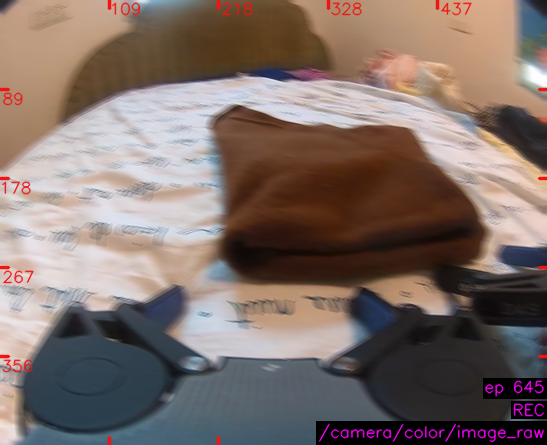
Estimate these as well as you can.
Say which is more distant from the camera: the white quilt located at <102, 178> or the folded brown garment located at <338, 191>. white quilt
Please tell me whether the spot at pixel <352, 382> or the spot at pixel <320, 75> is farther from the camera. spot at pixel <320, 75>
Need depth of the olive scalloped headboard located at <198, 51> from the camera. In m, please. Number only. 1.038
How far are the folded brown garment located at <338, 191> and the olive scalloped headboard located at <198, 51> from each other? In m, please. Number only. 1.311
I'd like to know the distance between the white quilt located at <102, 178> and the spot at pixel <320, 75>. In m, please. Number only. 1.111
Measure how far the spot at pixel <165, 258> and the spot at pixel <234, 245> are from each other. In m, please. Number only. 0.051
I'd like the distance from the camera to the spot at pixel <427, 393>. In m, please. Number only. 0.043
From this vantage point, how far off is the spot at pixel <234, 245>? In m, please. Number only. 0.149
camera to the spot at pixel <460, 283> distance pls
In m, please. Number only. 0.126
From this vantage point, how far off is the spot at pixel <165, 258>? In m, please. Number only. 0.161
